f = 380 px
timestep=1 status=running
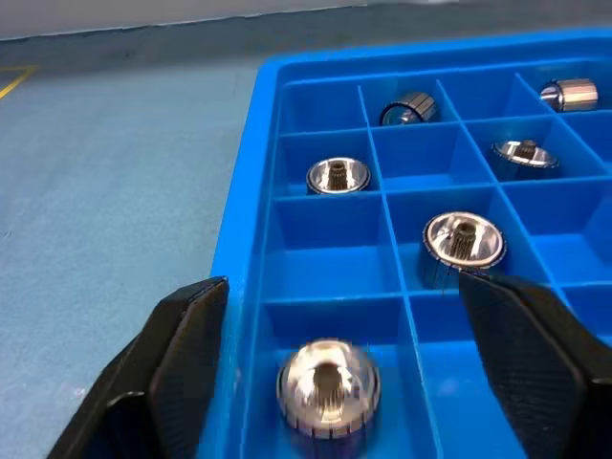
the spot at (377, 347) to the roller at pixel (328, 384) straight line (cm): 3
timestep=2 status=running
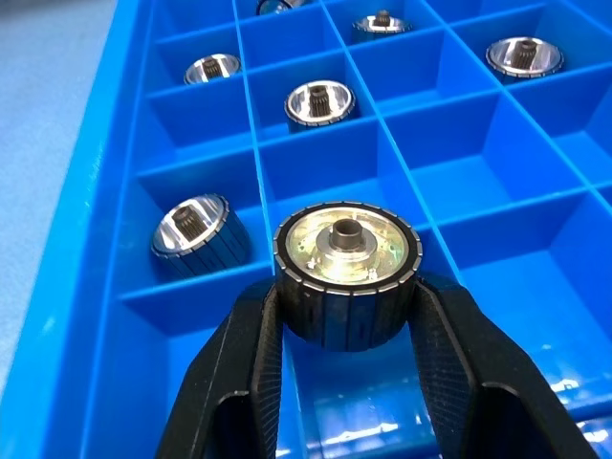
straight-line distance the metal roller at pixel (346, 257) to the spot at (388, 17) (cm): 18
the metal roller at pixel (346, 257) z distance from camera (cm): 9
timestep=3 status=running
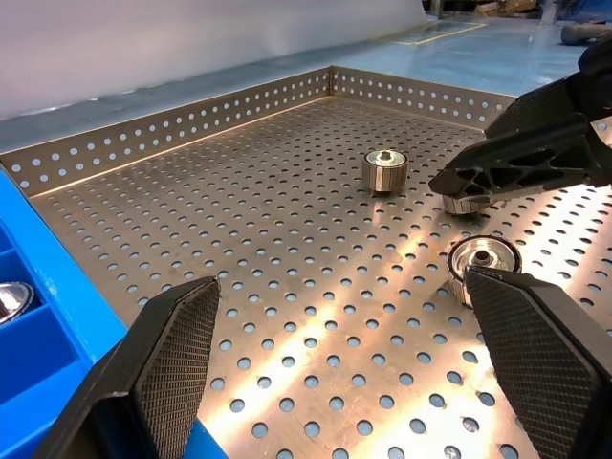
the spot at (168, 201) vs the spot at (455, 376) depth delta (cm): 13
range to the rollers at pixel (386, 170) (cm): 29
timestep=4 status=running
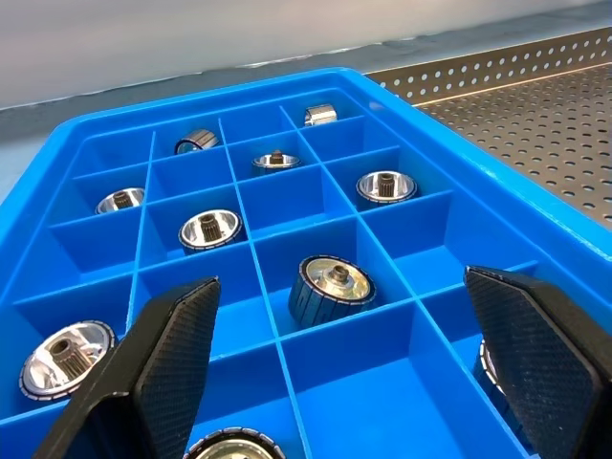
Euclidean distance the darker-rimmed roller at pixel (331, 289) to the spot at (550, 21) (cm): 66
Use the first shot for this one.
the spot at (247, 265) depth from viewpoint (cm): 12
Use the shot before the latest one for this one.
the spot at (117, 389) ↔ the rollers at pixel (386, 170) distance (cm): 26
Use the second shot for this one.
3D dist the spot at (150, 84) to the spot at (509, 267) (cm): 18
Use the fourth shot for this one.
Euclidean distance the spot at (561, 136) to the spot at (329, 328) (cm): 30
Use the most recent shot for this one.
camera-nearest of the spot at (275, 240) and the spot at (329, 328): spot at (329, 328)
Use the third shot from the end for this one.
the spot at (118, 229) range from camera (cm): 12
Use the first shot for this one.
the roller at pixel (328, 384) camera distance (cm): 12
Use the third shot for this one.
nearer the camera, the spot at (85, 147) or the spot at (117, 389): spot at (117, 389)
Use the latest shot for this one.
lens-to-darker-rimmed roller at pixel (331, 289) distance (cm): 16
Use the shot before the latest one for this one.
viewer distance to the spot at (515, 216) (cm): 27
